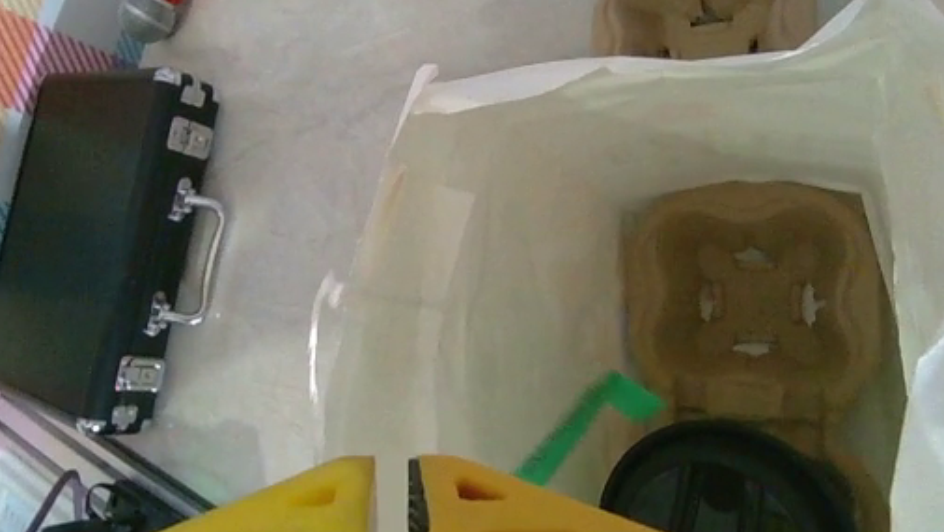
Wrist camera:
Prompt: Under the rule 'ignore the cardboard carrier unless it is the nearer of it and the takeout coffee to the lens', is the cardboard carrier ignored?
Response: yes

Prompt: If an ultrasonic sensor beside the lens pinged both, which echo would return first: the takeout coffee or the cardboard carrier?
Response: the takeout coffee

Prompt: Of the left or right border of the picture, which does the takeout coffee sit away from?
Response: left

